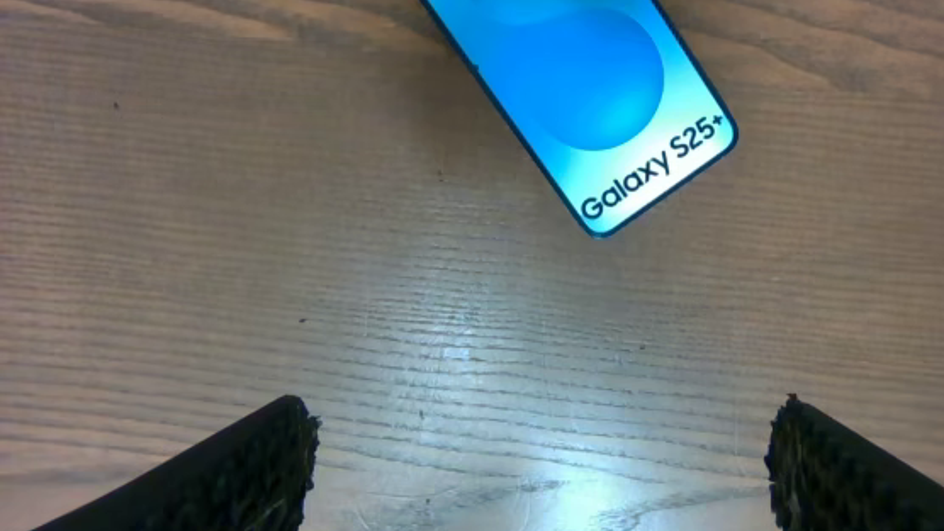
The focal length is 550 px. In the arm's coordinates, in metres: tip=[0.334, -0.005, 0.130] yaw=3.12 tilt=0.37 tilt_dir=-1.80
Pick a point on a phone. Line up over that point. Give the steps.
Phone: at (540, 4)
Going straight down, the gripper lands at: (518, 283)
Error right in the picture ~ 0.008 m
Error up in the picture ~ 0.110 m
Picture right, in the arm's axes = (cos(yaw), sin(yaw)) = (cos(3.12), sin(3.12)) = (-1.000, 0.022)
Picture up, in the arm's axes = (-sin(yaw), cos(yaw)) = (-0.022, -1.000)
Move = error right * picture right + error up * picture up = 0.008 * (-1.000, 0.022) + 0.110 * (-0.022, -1.000) = (-0.010, -0.110) m
Goal = tip + move = (0.334, -0.005) + (-0.010, -0.110) = (0.324, -0.115) m
Length of the move = sqrt((-0.010)**2 + (-0.110)**2) = 0.110 m
Lined up already (within 0.02 m)? 0.110 >= 0.02, so no
